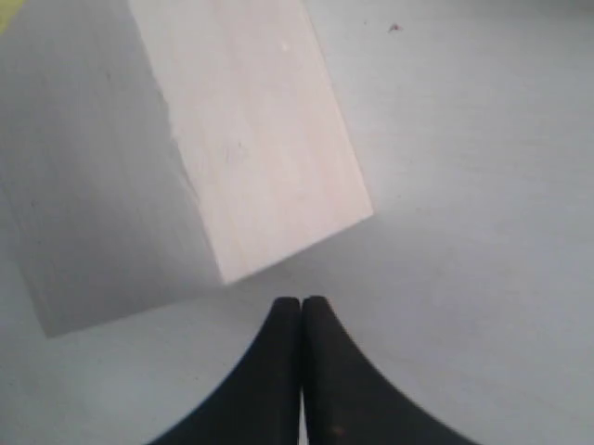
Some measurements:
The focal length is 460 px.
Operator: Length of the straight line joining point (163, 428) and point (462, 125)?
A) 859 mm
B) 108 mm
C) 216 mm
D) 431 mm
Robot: C
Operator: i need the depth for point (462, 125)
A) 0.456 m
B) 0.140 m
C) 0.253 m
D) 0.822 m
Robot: B
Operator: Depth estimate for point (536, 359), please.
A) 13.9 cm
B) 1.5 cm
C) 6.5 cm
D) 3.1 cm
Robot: A
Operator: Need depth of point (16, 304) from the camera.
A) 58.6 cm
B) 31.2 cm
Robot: B
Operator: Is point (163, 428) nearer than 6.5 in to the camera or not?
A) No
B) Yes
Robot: A
